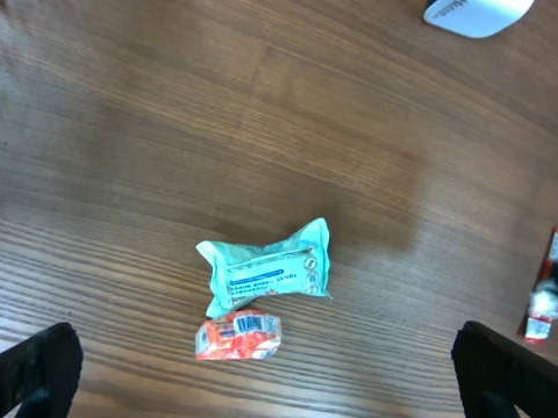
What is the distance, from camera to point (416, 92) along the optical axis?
0.408 metres

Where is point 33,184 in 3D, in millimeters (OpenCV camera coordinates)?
(-206, -21, 309)

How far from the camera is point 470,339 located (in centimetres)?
9.0

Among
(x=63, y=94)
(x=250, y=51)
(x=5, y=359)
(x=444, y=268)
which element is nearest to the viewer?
(x=5, y=359)

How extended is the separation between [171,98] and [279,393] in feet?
1.035

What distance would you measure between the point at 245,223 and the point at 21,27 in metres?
0.247

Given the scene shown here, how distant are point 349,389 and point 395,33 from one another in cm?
38.9

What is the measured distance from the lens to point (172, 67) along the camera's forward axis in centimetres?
33.2

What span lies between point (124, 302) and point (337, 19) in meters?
0.339

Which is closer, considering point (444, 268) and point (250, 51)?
point (250, 51)

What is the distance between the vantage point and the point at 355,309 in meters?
0.414

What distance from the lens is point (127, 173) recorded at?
1.082ft

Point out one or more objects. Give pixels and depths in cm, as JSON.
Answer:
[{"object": "orange packet", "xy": [238, 337], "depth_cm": 32.8}, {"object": "teal packet", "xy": [269, 269], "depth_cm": 33.2}]

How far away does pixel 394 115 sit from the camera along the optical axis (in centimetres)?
40.3

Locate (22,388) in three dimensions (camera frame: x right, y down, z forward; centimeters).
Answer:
(-5.1, 3.6, 7.3)

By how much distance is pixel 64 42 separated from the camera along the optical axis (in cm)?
30.4

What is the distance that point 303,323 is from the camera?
15.63 inches

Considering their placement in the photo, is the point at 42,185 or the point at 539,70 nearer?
the point at 42,185
